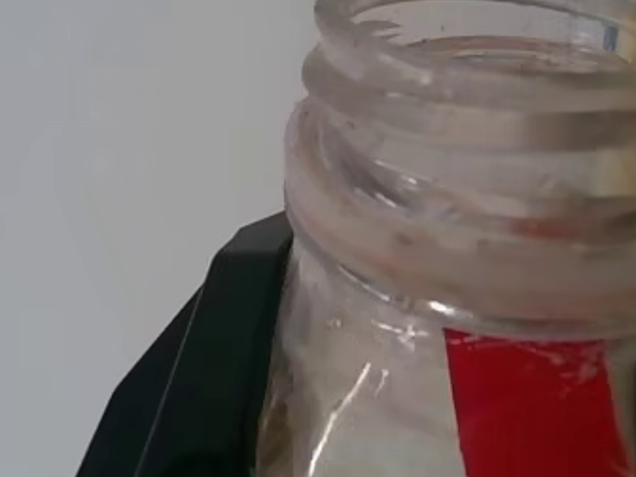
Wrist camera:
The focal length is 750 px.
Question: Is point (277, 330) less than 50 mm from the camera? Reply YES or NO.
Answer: NO

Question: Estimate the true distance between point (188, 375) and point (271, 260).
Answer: Around 14 mm

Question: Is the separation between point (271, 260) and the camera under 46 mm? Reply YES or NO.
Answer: NO

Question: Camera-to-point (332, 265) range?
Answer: Around 69 mm

